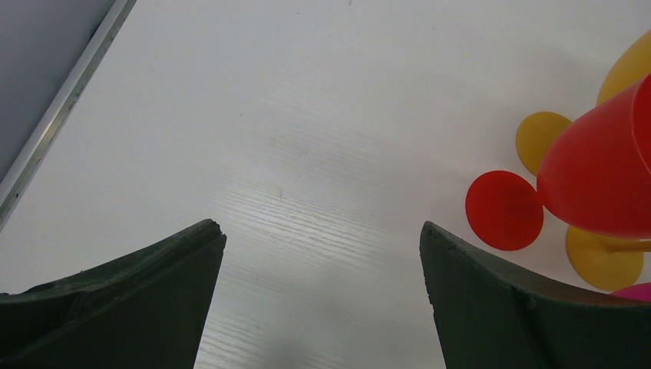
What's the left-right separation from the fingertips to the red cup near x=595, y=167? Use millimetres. right 135 millimetres
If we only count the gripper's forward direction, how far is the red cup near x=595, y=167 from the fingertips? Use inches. 1.2 inches
